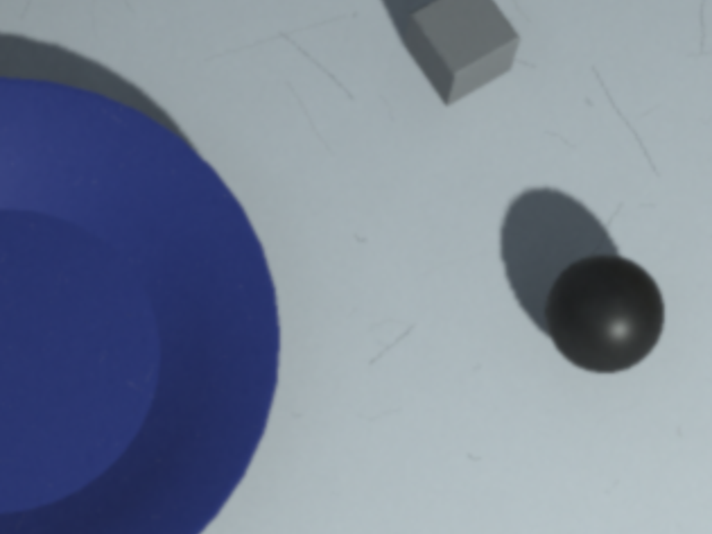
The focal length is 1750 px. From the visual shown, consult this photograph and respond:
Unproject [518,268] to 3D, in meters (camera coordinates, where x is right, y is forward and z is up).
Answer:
(0.056, 0.605, 0.000)

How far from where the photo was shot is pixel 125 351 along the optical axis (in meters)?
0.584

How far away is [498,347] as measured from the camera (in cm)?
59.6

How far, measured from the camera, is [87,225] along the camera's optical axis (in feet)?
1.956

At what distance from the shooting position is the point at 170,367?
58.1cm

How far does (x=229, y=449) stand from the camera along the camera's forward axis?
55.9 centimetres

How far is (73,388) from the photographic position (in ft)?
1.900

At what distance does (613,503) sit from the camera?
581mm

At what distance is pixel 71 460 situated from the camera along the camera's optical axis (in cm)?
57.2

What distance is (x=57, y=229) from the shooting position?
596mm
